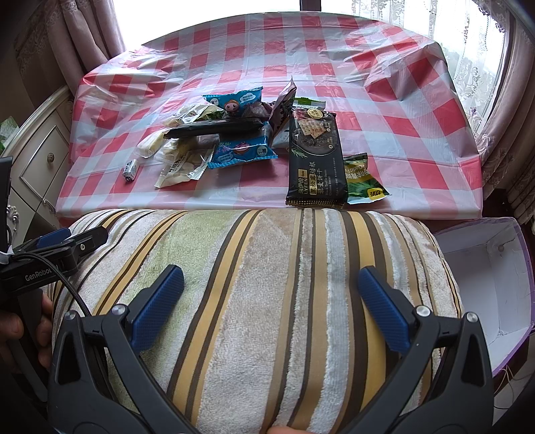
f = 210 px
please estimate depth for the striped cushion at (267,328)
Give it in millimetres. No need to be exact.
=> 86
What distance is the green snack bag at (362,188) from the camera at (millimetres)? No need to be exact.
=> 200
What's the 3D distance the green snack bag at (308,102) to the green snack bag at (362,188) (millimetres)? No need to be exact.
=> 159
